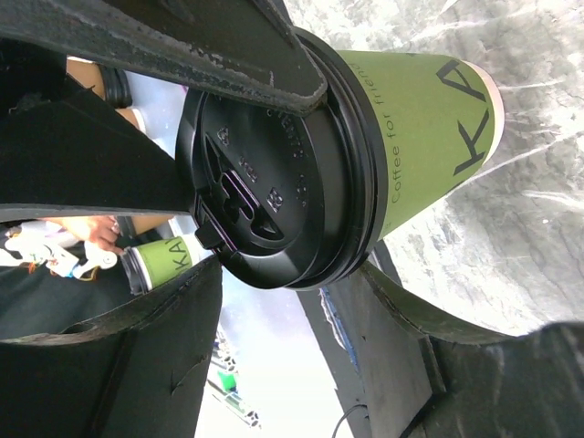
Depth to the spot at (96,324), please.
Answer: 7.8 centimeters
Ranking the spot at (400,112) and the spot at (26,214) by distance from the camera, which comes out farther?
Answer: the spot at (26,214)
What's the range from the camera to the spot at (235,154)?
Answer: 11.9 centimeters
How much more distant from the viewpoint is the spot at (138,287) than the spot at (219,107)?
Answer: 50.3 centimeters
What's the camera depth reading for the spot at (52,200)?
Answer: 12.7 centimeters
